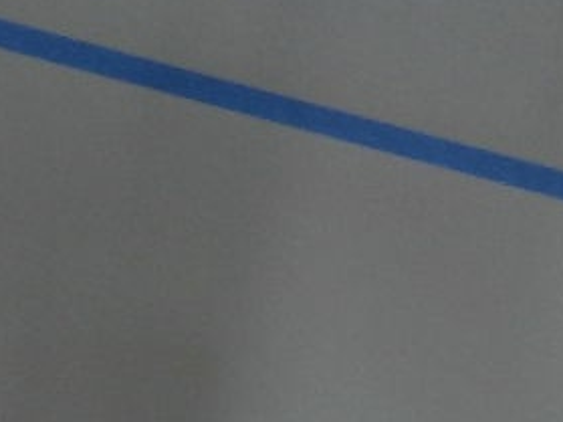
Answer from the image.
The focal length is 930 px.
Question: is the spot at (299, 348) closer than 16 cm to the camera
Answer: no

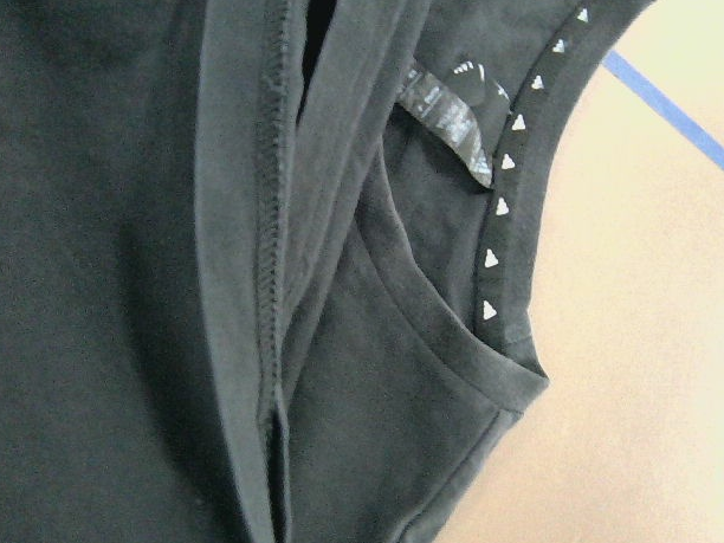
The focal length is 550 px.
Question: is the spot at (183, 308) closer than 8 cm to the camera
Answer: no

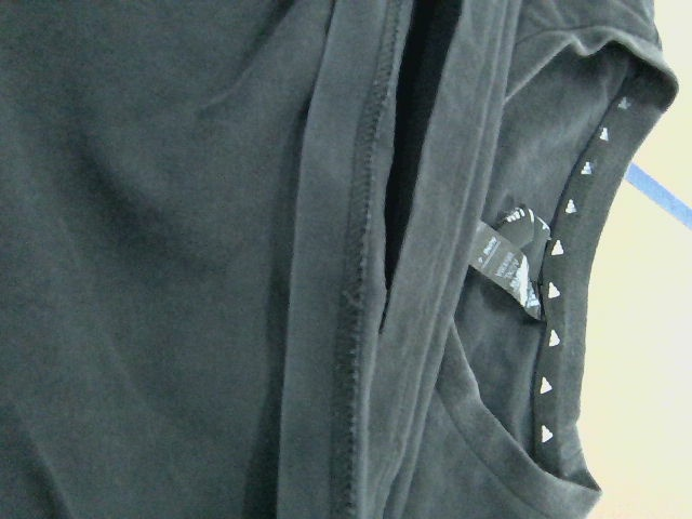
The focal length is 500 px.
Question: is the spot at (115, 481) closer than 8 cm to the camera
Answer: no

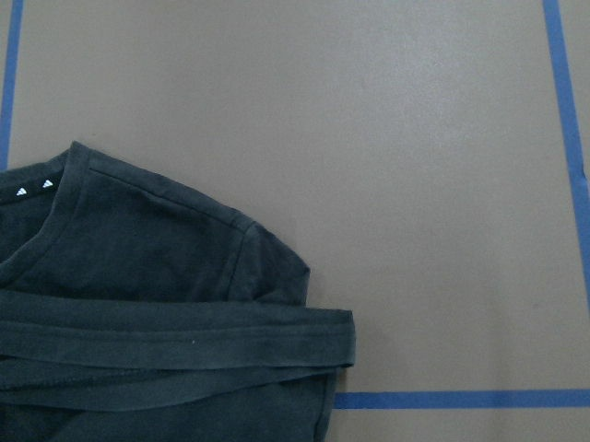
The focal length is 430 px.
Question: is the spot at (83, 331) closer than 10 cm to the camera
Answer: no

